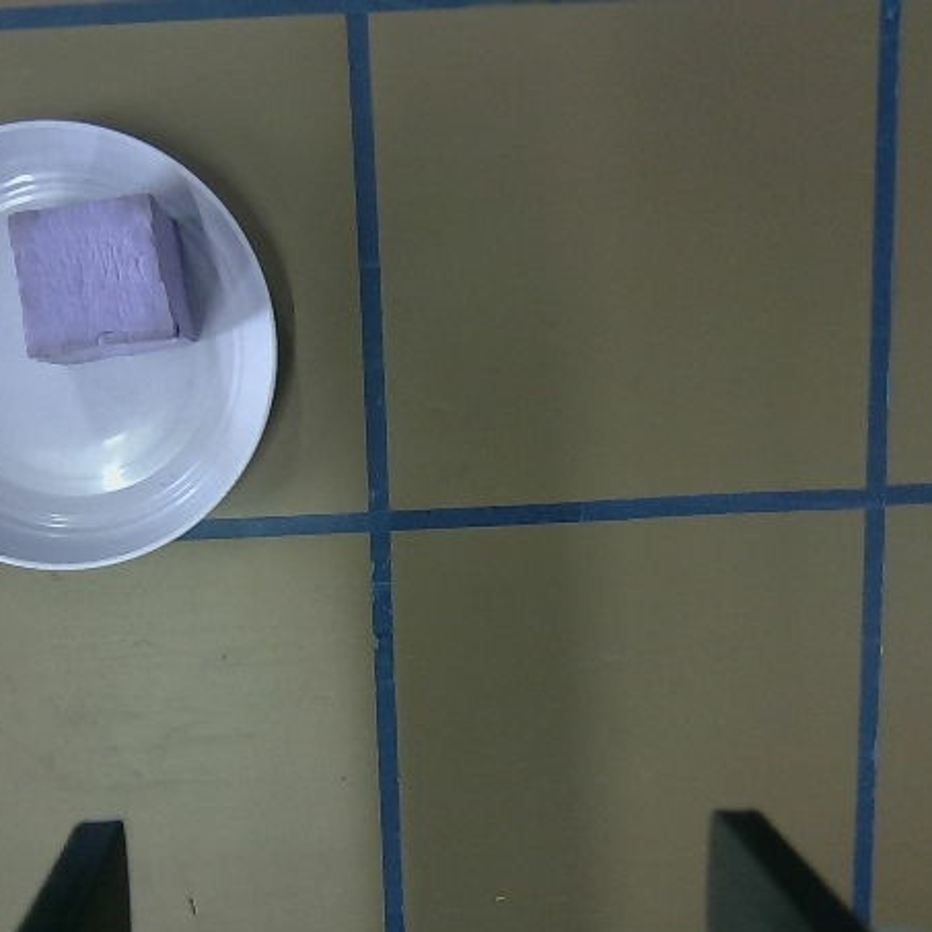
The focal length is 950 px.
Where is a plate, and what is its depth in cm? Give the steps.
Pixel: (40, 463)
Edge pixels: (54, 122), (54, 568)
Span in pixels = 568 - 122 = 446 px
True span ≈ 20.0 cm
Depth = focal length * true span / span in pixels = 950 * 20.0 / 446 = 42.6 cm
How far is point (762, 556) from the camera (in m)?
0.47
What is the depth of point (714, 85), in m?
0.44
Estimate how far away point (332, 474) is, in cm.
46.1
